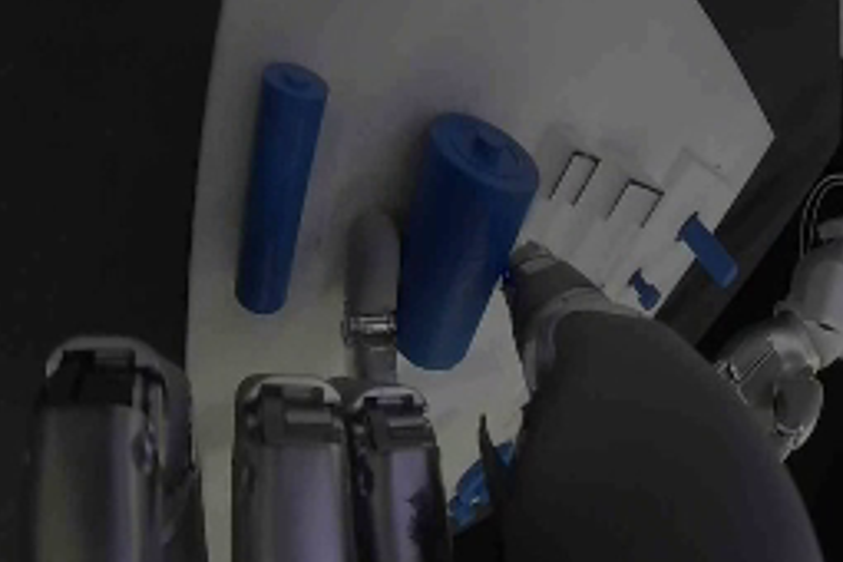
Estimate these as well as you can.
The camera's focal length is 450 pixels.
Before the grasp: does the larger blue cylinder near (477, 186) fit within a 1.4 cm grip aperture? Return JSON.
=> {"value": false}
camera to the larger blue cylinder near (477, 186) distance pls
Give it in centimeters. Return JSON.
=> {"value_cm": 10.6}
